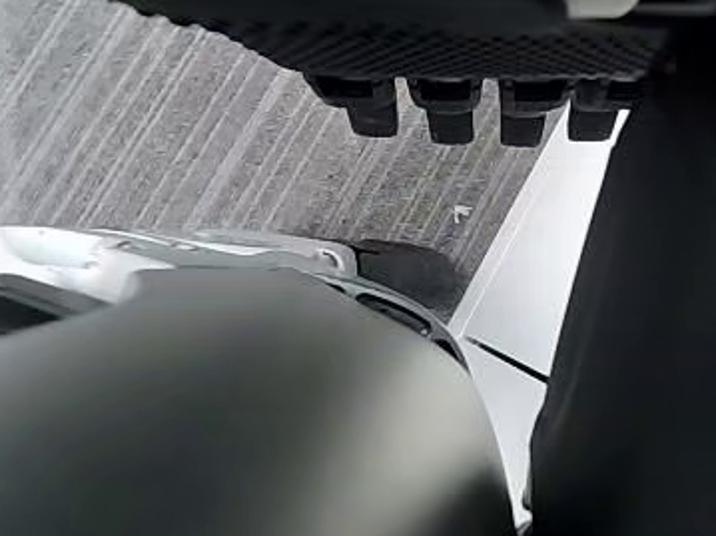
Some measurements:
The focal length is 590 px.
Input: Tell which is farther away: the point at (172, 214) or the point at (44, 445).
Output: The point at (172, 214) is further.
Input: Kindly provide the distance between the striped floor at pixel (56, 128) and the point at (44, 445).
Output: ~25.2 in
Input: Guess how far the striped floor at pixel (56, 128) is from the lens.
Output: 25.1 in.
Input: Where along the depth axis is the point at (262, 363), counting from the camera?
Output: About 3.2 in from the camera.
